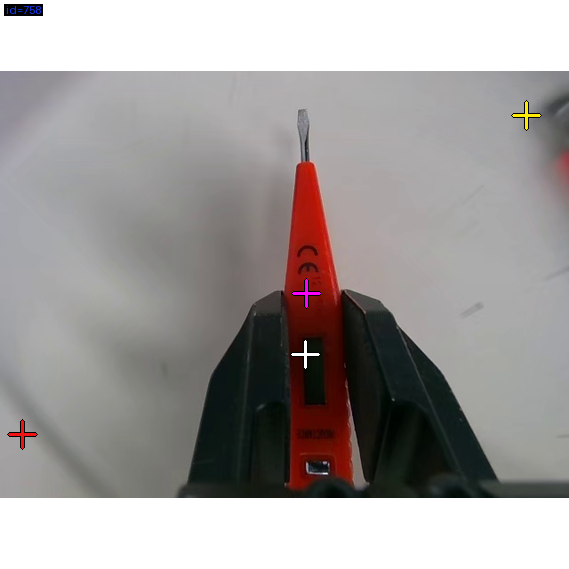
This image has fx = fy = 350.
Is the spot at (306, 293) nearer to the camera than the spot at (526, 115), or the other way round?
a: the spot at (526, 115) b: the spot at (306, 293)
b
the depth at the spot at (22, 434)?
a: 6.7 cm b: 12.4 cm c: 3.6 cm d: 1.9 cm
b
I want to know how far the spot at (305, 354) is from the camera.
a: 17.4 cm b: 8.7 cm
b
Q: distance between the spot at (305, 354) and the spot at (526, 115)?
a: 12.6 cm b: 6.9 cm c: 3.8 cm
a
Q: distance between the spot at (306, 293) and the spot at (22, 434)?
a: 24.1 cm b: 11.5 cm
b
